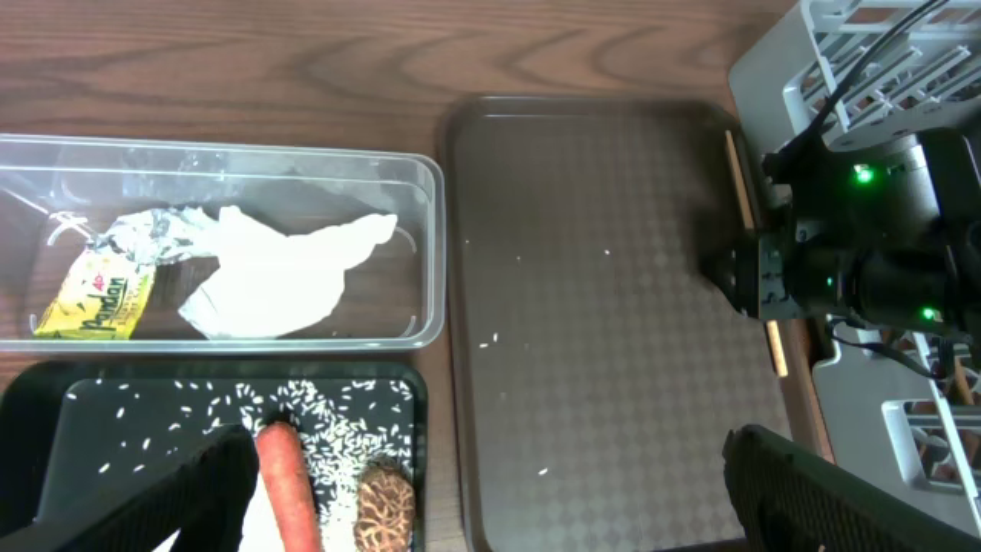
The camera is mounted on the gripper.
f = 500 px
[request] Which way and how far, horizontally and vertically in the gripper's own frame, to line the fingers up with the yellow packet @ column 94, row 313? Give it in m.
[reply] Left by 0.263 meters, down by 0.093 meters.
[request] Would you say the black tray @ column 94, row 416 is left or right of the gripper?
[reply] Left.
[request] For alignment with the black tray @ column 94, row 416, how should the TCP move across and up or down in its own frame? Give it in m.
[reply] Left by 0.286 meters, down by 0.172 meters.
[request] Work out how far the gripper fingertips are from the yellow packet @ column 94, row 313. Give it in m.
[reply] Around 0.349 meters.
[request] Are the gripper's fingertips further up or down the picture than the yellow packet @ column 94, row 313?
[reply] Down.
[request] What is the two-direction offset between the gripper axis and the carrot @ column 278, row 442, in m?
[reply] Left by 0.148 meters, down by 0.179 meters.
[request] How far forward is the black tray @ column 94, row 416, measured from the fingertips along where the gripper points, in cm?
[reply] Around 20.0 centimeters.
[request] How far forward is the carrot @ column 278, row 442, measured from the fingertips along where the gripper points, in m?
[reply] Around 0.184 meters.
